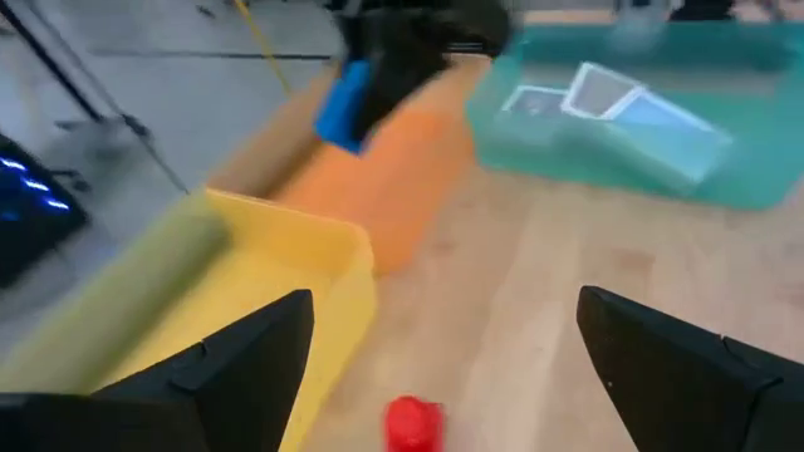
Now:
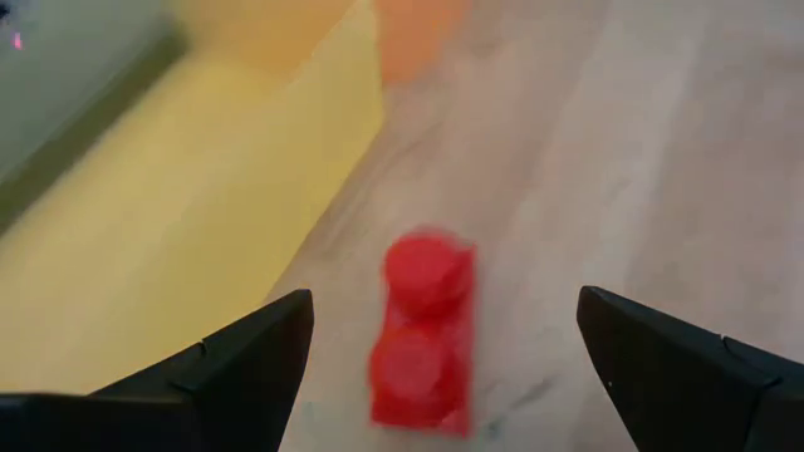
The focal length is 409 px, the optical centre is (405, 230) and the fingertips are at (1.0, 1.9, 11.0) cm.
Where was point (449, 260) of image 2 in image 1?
[426, 415]
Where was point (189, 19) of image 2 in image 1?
[237, 222]
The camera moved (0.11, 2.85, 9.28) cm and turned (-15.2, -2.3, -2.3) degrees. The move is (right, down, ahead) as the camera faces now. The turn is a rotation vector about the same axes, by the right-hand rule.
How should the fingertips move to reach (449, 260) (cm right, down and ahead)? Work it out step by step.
Same point in image 1: (426, 415)
Lens distortion: small, but the point shifts too little to triangulate reliably
Depth ≈ 11.3 cm
Right of the camera = (x - centre x) · depth / focal length = (449 - 405) · 11.3 / 409 = 1.2 cm
Down from the camera = (y - centre y) · depth / focal length = (260 - 230) · 11.3 / 409 = 0.8 cm
From the fingertips = (right, down, depth) - fingertips = (1.2, 0.8, 11.3) - (1.0, 1.9, 11.0) = (0.2, -1.1, 0.3) cm
Between the fingers? maybe
